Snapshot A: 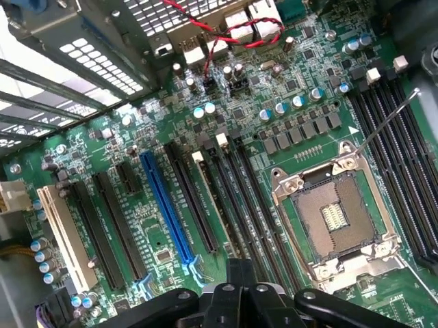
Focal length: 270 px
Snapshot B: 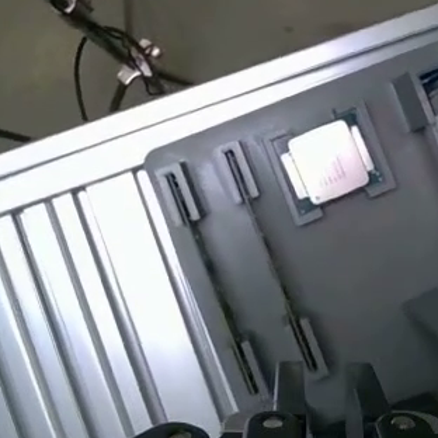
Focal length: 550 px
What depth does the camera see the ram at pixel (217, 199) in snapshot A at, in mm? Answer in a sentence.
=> The range from the camera to the ram at pixel (217, 199) in snapshot A is 206 mm.
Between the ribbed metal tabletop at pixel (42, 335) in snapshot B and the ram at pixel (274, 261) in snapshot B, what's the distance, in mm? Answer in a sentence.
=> Measured in 3D, the distance from the ribbed metal tabletop at pixel (42, 335) in snapshot B to the ram at pixel (274, 261) in snapshot B is 150 mm.
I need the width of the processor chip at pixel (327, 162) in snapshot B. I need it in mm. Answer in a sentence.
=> Side to side, the width of the processor chip at pixel (327, 162) in snapshot B is about 50 mm.
